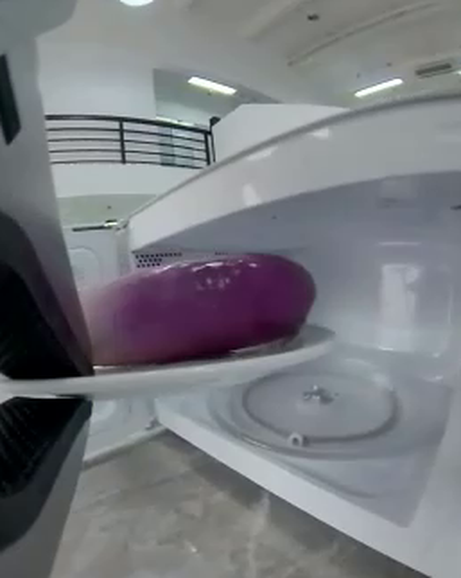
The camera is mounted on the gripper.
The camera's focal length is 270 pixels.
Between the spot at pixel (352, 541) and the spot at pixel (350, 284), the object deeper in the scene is the spot at pixel (350, 284).
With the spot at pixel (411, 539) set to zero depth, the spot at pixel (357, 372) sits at twenty-four centimetres.
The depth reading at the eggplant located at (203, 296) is twelve centimetres.
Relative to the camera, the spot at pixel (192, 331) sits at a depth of eleven centimetres.
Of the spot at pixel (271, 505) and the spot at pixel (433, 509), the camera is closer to the spot at pixel (433, 509).
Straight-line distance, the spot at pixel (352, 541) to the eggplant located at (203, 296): nineteen centimetres.
